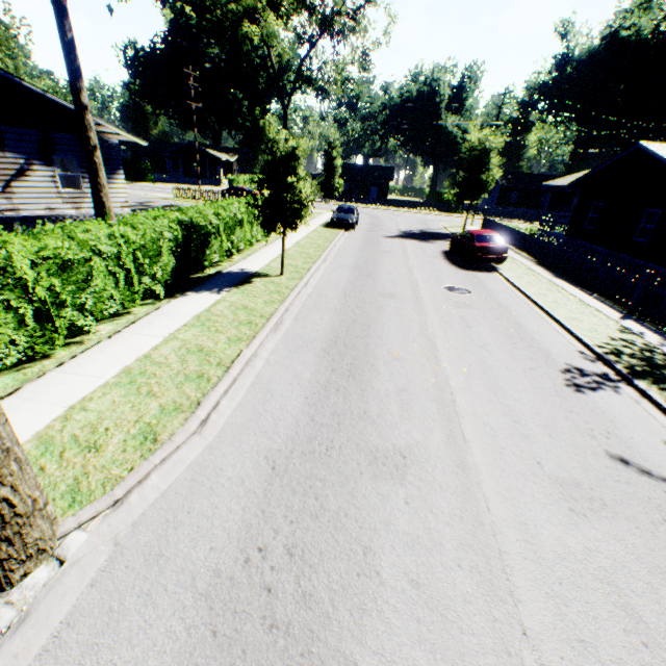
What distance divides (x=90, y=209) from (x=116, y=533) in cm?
1891

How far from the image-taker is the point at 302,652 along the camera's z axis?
2.96 meters

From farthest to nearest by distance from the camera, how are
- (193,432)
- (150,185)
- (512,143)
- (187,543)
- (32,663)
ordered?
(512,143), (150,185), (193,432), (187,543), (32,663)

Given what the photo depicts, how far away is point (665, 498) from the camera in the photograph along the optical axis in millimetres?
4859

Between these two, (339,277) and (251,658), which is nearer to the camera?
(251,658)

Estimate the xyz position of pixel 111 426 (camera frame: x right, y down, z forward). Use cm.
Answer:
(-339, 143, 511)

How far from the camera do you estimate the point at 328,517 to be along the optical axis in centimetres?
414

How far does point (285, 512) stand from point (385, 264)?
548 inches

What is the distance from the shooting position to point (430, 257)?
19.0m

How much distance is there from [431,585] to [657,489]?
13.5 feet

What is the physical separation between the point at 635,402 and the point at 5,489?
10302 mm

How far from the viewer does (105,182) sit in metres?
14.4

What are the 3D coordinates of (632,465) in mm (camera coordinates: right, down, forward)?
(4864, 2157, 5414)

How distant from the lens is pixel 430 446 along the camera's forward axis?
541 cm

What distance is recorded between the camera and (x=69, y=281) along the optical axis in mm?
6879

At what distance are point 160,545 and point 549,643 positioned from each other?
404cm

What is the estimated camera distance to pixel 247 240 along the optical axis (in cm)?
1605

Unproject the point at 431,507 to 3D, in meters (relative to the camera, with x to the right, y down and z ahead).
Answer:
(1.30, 2.30, 4.40)

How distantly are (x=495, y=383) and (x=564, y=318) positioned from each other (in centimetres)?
592

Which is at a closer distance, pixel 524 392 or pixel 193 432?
pixel 193 432

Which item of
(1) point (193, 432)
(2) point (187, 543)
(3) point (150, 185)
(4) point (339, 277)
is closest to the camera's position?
(2) point (187, 543)

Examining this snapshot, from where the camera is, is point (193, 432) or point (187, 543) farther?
point (193, 432)

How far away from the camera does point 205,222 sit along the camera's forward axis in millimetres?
12242
